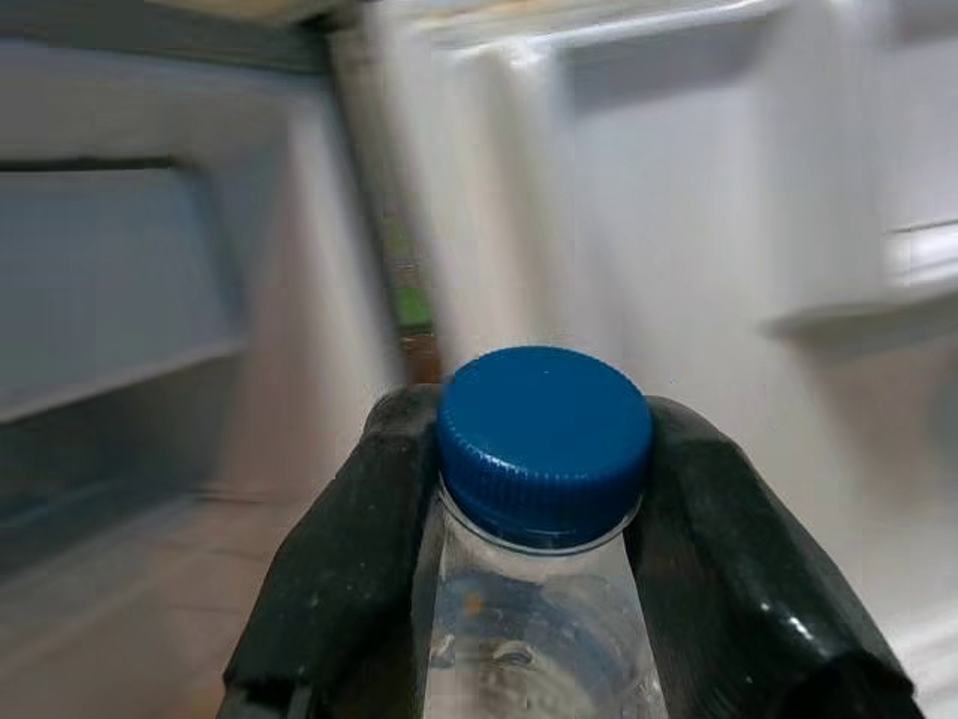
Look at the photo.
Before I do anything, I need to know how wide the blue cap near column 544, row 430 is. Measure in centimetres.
2.6 cm.

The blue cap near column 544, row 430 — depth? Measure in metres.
0.076 m.

